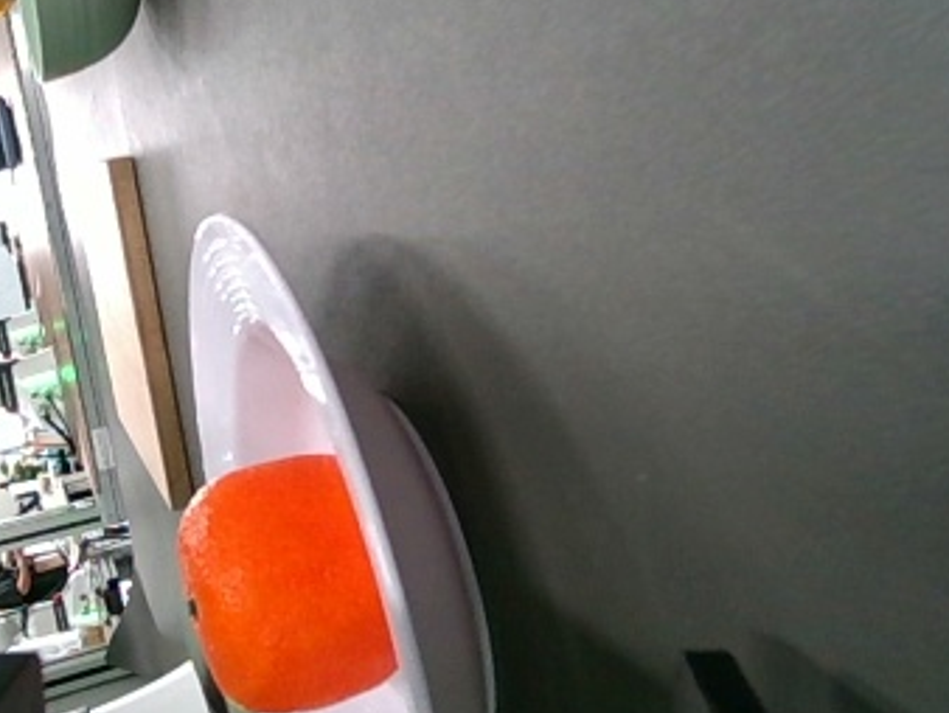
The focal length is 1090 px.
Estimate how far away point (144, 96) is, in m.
0.59
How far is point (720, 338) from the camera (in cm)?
15.3
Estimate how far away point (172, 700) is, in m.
0.84
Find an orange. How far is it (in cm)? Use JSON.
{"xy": [276, 571], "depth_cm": 27.3}
